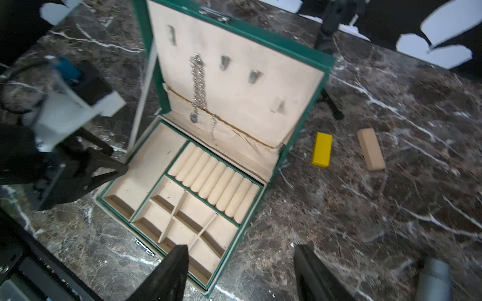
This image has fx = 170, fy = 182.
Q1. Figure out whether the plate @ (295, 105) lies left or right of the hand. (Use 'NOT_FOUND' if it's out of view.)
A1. NOT_FOUND

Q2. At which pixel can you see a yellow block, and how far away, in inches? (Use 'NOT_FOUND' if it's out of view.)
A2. (322, 148), 12.8 in

